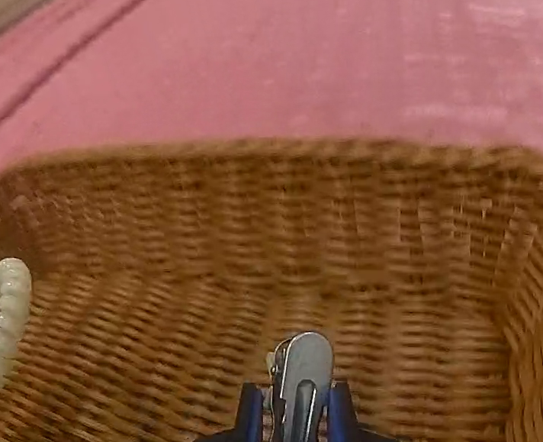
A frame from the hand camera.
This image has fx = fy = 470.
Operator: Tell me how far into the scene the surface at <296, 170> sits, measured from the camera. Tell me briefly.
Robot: 17.6cm, roughly.
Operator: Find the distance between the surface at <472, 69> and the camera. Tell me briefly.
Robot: Somewhere near 31.5cm.
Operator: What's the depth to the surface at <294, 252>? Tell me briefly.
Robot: Close to 18.8cm.
